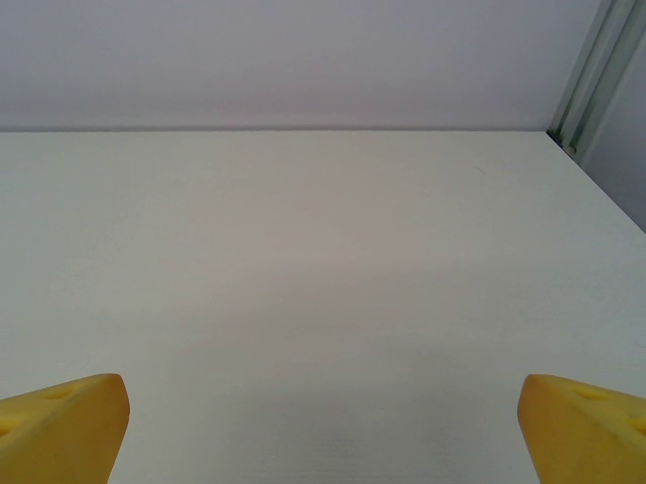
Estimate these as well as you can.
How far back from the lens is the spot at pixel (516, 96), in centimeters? Approx. 45.0 cm.
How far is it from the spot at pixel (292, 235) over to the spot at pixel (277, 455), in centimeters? Approx. 15.0 cm.
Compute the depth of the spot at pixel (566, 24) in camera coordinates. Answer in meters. Approx. 0.402 m.
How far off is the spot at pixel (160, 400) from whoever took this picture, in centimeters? Approx. 19.1 cm.
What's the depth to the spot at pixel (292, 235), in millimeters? Approx. 285 mm.
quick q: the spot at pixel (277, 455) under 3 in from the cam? No.
